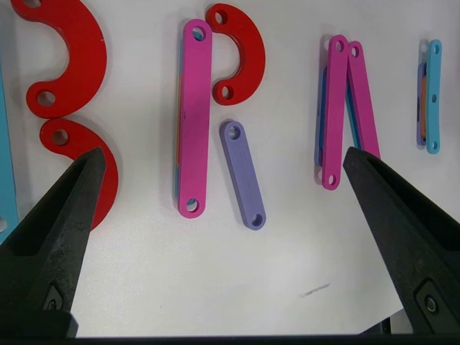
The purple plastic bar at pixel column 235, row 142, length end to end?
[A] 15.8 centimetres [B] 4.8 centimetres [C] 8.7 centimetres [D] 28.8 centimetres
[C]
